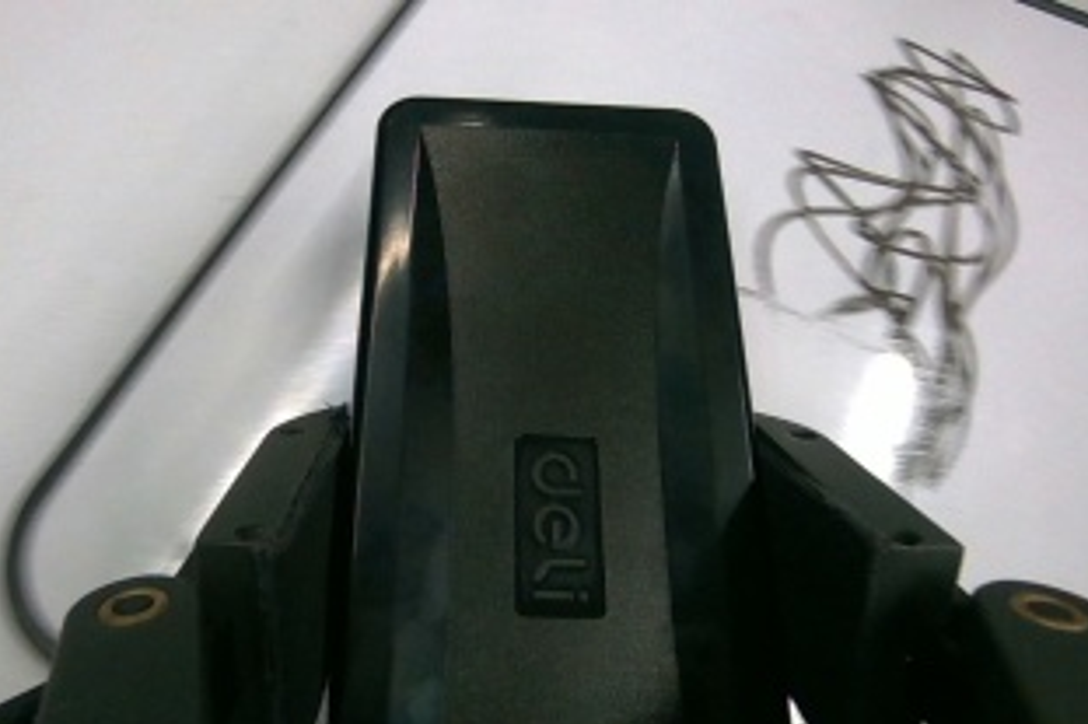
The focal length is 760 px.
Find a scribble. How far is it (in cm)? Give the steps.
Location: (911, 229)
Edge pixels: (764, 225), (987, 284)
Size in the image = sqrt((987 - 764)^2 + (284 - 225)^2) = 231 px
Physical size: about 4.2 cm
Distance = focal length * physical size / size in the image = 760 * 4.2 / 231 = 13.8 cm
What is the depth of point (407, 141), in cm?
9.6
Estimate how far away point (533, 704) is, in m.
0.072
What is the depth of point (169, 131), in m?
0.147
